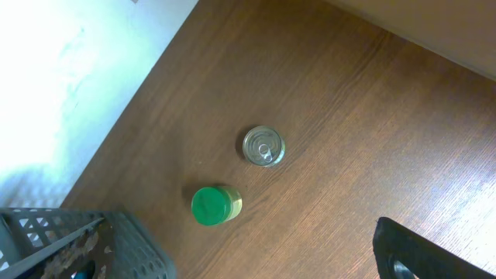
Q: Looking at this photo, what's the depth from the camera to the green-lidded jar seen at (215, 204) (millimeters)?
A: 423 millimeters
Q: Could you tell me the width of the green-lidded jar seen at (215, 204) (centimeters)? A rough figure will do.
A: 6 centimeters
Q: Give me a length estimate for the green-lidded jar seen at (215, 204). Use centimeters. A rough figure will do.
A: 9 centimeters
